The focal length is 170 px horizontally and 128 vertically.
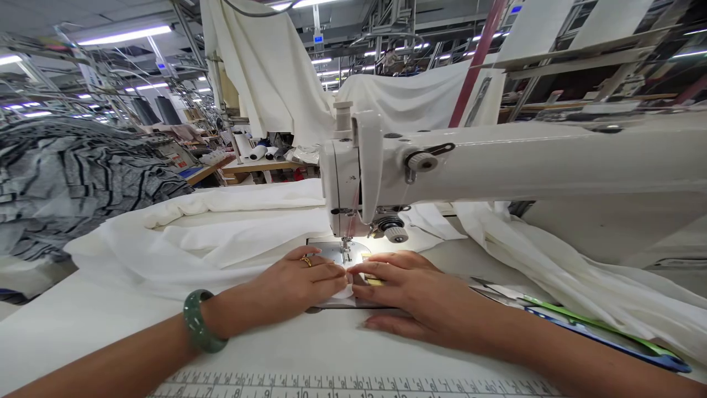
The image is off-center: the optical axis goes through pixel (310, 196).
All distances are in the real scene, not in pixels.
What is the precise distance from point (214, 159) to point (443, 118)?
108.3 centimetres

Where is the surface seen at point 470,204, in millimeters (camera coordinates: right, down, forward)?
(260, 18, 281)

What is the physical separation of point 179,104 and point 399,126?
19.399 ft

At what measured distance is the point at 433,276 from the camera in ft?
0.582

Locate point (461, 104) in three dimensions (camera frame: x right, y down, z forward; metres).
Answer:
(0.435, -0.357, 0.499)

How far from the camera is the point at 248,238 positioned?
28.7 cm

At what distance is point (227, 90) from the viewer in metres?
0.745

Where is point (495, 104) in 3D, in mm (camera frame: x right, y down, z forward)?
(622, -411, 579)

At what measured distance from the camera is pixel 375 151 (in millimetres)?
93

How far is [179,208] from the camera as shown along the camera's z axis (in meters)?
0.419

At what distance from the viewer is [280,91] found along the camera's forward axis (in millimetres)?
669

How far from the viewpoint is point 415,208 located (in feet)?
1.162

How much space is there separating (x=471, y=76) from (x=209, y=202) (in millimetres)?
814

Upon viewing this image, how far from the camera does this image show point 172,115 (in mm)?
944

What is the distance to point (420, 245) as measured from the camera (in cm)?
26.6
